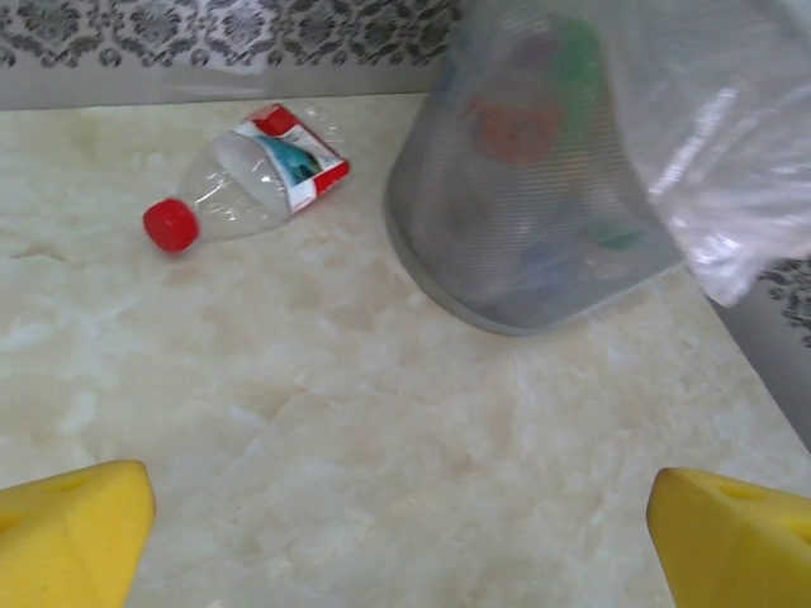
Give the horizontal offset in the image from the fingertips to the red cap. Give it in centimeters. Roughly is fine. Use signs: + is right. -> -14
Looking down the gripper's axis, how far ahead of the tips is the red cap, in centimeters? Roughly is fine. -> 22
